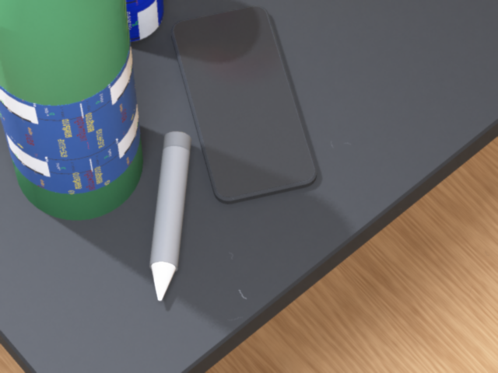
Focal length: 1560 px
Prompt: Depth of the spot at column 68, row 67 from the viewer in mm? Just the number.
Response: 884

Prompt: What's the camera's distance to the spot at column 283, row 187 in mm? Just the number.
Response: 1061

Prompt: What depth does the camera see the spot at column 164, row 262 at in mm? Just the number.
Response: 1023

